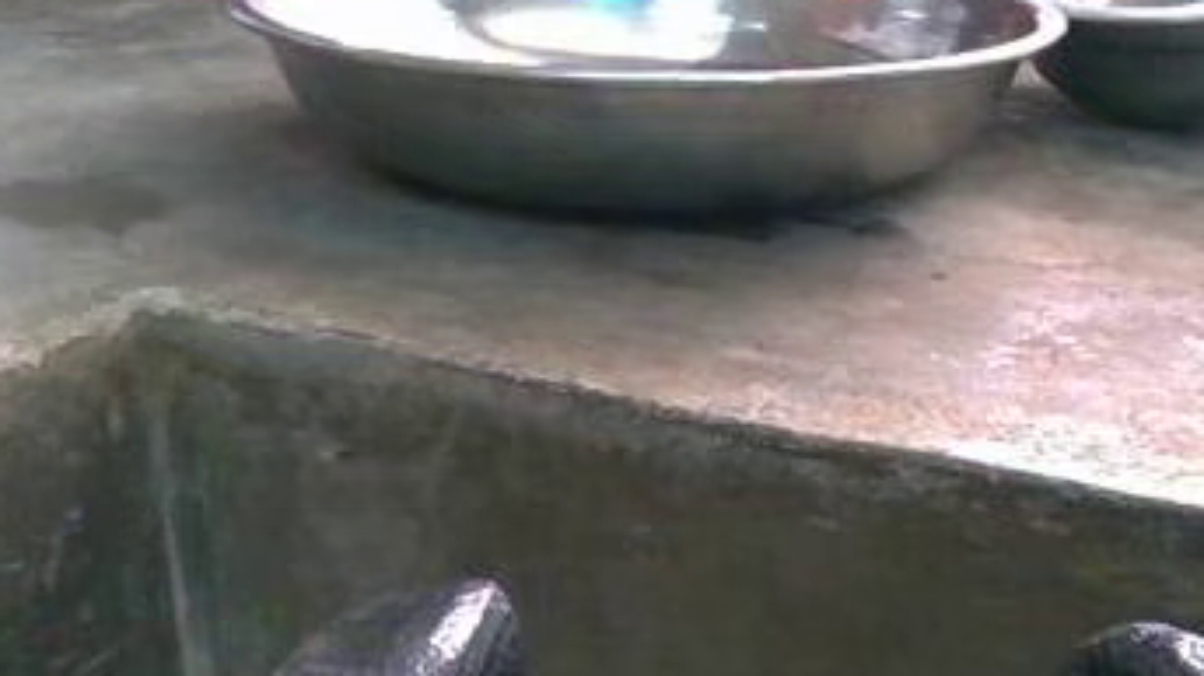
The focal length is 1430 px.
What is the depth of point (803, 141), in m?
0.23
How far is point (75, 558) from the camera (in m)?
0.21
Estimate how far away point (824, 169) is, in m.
0.24
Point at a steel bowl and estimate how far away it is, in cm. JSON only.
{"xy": [831, 96], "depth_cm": 22.6}
